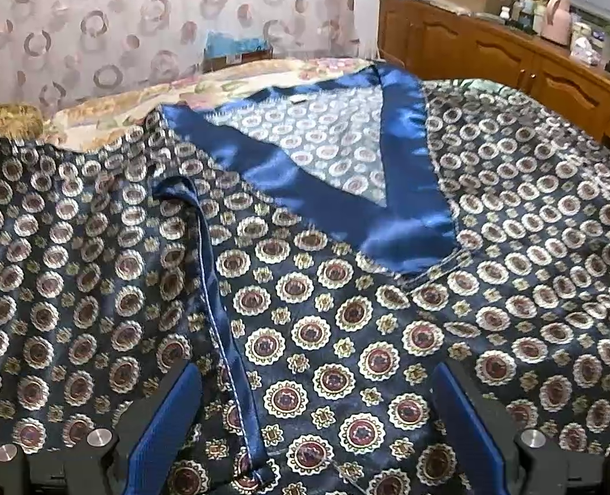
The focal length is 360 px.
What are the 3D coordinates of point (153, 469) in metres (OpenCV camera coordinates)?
(-0.037, 0.052, 0.069)

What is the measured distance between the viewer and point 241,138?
245mm

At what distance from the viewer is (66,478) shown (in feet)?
0.167

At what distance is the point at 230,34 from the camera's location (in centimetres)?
160.9

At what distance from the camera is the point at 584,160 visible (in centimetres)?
21.7

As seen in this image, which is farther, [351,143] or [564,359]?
[351,143]

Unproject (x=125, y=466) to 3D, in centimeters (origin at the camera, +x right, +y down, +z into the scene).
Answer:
(-3.9, 4.6, 6.0)

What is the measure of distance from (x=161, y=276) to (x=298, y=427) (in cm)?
9.3

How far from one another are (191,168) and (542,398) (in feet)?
0.740

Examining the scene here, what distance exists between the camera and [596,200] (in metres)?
0.190

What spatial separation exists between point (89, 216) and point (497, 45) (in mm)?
1535

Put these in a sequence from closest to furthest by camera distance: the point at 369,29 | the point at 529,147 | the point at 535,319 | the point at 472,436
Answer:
the point at 472,436
the point at 535,319
the point at 529,147
the point at 369,29

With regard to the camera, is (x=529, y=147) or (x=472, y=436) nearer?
(x=472, y=436)

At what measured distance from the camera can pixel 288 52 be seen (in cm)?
175.4

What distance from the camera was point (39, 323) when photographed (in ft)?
0.437

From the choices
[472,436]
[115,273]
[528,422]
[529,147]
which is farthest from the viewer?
[529,147]

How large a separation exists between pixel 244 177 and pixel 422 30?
5.887ft

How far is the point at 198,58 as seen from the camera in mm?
1641

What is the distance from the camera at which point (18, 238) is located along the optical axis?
5.99 inches

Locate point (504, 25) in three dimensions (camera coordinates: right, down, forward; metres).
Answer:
(0.857, -0.998, 1.182)

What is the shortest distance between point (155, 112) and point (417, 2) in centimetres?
179.8

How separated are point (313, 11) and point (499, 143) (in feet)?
6.042

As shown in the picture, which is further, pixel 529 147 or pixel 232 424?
pixel 529 147
